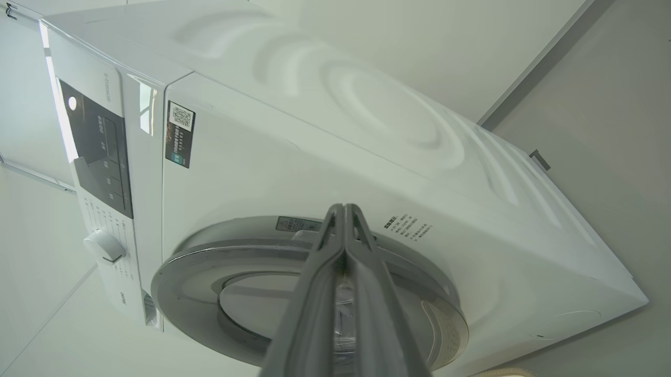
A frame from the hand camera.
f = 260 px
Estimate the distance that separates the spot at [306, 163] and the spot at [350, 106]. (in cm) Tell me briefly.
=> It comes to 12.2 centimeters.
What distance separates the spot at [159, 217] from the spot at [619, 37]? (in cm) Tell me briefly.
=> Around 95.3 centimeters.
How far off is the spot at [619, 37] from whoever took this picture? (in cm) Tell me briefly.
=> Approximately 54.4 centimeters.
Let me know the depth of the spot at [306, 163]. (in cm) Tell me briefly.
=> Roughly 22.5 centimeters from the viewpoint.
